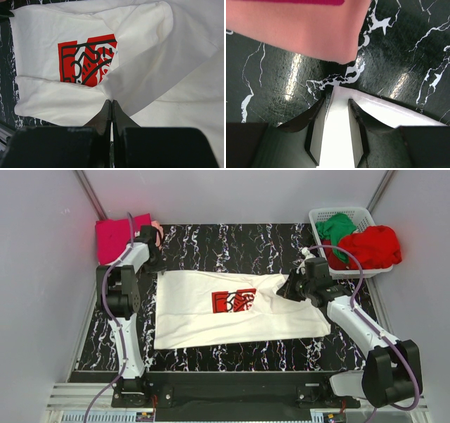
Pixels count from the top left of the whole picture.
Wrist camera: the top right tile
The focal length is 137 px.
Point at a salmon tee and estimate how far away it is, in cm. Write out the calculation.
Location: (303, 31)
Opposite edges: (235, 32), (359, 32)
Apparent size = 359 − 235 = 124 px
Actual size ≈ 8.4 cm
Distance from the camera = focal length × actual size ÷ apparent size = 137 × 8.4 ÷ 124 = 9.3 cm
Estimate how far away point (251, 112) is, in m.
0.16
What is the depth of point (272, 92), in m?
0.15
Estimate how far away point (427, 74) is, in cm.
14.4
